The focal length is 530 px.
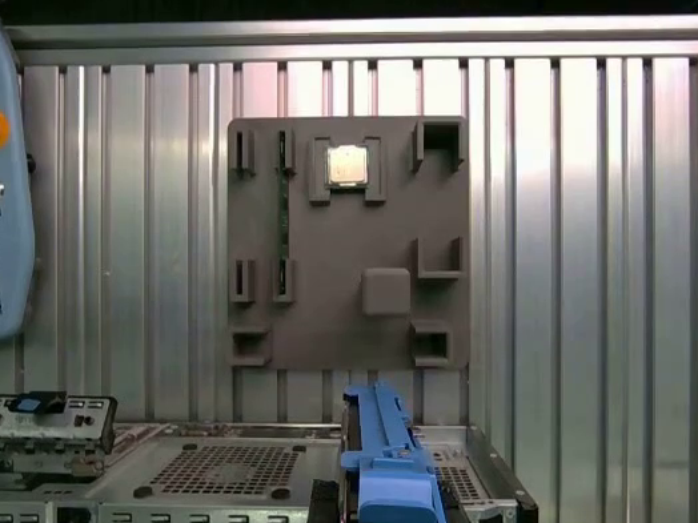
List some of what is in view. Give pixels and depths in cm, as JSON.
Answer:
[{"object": "disk", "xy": [382, 471], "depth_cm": 13.0}]

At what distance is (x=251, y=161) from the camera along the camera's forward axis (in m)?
0.445

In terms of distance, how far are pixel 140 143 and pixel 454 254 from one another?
291 mm

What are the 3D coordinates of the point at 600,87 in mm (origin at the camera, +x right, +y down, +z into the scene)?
(219, -152, 462)

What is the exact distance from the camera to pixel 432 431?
44.1cm

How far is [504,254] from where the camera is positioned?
456mm

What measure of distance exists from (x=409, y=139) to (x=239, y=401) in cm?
27.1

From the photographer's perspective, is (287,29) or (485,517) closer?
(485,517)

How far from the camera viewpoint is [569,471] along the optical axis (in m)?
0.446

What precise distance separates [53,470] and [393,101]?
1.250ft

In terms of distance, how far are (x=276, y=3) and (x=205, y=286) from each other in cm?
106.4

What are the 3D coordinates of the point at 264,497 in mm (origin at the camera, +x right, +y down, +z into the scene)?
(-49, 136, 298)

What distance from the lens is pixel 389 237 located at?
45.0 centimetres

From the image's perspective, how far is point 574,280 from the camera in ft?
1.485

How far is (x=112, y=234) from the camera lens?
467 mm

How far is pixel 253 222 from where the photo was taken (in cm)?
45.5

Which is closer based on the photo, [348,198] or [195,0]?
[348,198]

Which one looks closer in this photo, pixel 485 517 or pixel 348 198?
pixel 485 517
